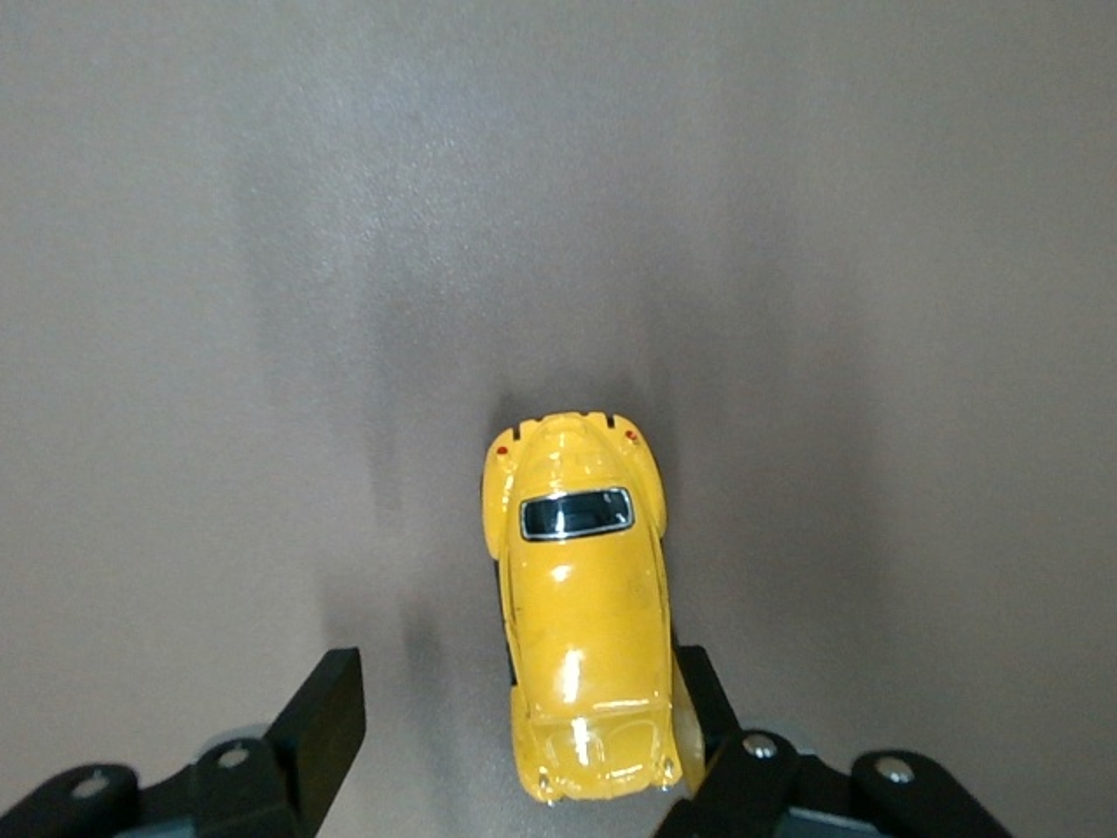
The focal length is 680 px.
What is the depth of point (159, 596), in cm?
18.8
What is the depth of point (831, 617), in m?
0.196
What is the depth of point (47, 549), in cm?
18.5
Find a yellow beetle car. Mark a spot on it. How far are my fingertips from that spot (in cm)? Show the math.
Where the fingertips would meet: pixel (518, 667), depth ≈ 16.4 cm
Yellow beetle car: pixel (571, 489), depth ≈ 16.1 cm
Forward = object depth - fingertip depth = 16.1 - 16.4 = -0.3 cm
Right of the fingertips ≈ 1.3 cm
Down from the fingertips ≈ -4.4 cm
Straight-line distance = √(forward² + right² + down²) = √((-0.3)² + 1.3² + (-4.4)²) = 4.6 cm
